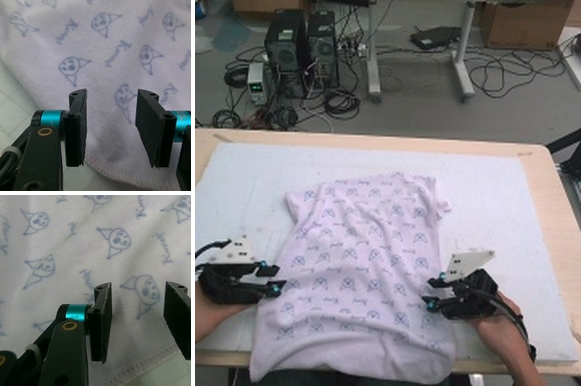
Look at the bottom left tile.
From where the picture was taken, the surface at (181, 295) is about 3.2in away.
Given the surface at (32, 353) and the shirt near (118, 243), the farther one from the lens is the shirt near (118, 243).
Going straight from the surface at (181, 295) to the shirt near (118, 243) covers 4.0in.
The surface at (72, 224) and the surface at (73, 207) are 0.8in apart.
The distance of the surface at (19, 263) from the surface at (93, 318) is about 4.9in.
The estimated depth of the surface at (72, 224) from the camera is 7.3in.
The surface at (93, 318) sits 3.0in from the camera.
